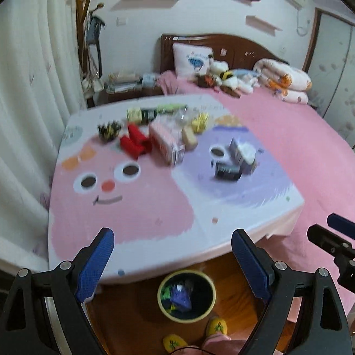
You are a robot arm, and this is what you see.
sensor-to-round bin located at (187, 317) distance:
543 millimeters
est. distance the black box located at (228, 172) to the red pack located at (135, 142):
260 millimeters
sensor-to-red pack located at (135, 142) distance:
450 millimeters
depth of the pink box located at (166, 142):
425 millimeters
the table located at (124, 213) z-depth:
350 millimeters
